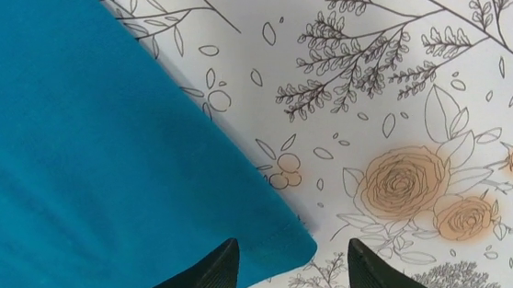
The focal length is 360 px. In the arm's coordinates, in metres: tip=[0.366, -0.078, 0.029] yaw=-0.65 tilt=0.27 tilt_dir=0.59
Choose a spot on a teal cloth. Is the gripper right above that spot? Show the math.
Teal cloth: at (123, 185)
Spot straight below the gripper: (288, 216)
Gap right in the image ≈ -0.067 m
Gap up in the image ≈ 0.021 m
Image right, in the arm's axes = (cos(yaw), sin(yaw)) = (cos(-0.65), sin(-0.65)) = (0.796, -0.605)
Image up, in the arm's axes = (-sin(yaw), cos(yaw)) = (0.605, 0.796)
Move = gap right * image right + gap up * image up = -0.067 * (0.796, -0.605) + 0.021 * (0.605, 0.796) = (-0.041, 0.057) m
Target = tip + move = (0.366, -0.078) + (-0.041, 0.057) = (0.325, -0.021) m
Length of the move = sqrt((-0.041)^2 + 0.057^2) = 0.070 m
Lined up (within 0.02 m)? 0.070 >= 0.02, so no
